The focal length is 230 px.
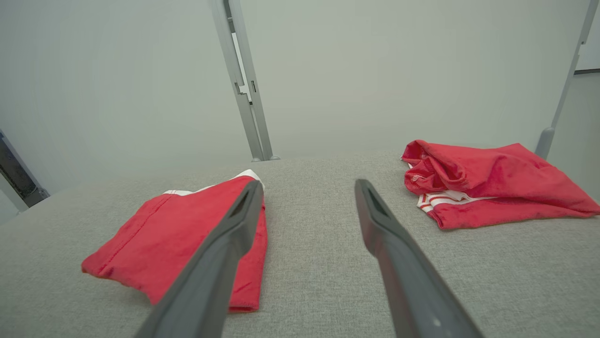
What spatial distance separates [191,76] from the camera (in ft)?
2.39

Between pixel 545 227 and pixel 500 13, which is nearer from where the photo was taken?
pixel 545 227

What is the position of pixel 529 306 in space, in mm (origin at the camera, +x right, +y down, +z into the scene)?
(190, 114, 183)

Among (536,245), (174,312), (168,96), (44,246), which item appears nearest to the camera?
(174,312)

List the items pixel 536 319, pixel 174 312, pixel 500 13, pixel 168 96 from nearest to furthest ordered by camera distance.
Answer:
pixel 174 312, pixel 536 319, pixel 500 13, pixel 168 96

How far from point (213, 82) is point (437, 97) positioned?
701 mm

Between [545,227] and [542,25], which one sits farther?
[542,25]

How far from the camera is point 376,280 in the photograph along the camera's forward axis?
8.73 inches

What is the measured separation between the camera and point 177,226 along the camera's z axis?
253 mm

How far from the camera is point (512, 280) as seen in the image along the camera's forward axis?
203 mm

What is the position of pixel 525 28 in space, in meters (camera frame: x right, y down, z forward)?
(0.624, -0.390, 0.610)

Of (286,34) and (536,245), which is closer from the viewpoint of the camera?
(536,245)

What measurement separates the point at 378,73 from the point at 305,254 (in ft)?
2.02

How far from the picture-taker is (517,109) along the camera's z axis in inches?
28.11

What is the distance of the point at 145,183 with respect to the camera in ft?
1.59

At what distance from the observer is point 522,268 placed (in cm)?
21.0

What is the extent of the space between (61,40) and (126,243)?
886 millimetres

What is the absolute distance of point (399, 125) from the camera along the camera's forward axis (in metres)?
0.76

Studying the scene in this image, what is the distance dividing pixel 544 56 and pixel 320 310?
0.93m

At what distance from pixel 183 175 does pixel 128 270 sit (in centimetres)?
31.5

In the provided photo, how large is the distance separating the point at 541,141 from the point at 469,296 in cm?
89.8

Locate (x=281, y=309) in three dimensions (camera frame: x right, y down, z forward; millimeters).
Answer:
(-17, 129, 211)

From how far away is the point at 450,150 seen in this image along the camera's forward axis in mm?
311
